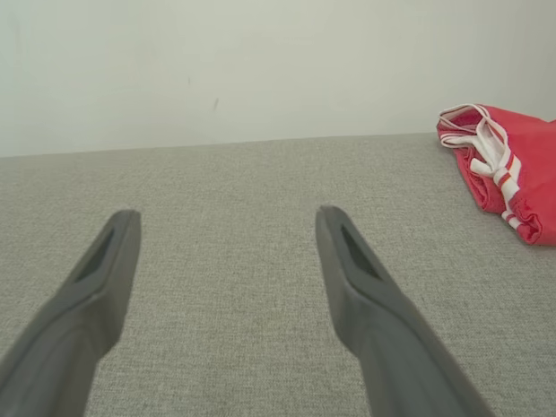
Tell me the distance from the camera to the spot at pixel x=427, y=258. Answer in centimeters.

28.1

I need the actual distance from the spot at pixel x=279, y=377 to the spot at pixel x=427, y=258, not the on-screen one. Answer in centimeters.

12.5

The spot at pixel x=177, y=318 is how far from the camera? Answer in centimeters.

24.6

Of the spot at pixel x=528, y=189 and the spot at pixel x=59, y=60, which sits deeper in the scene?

spot at pixel x=59, y=60

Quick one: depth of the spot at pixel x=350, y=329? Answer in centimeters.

8.8

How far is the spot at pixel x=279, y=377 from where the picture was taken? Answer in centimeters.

21.3

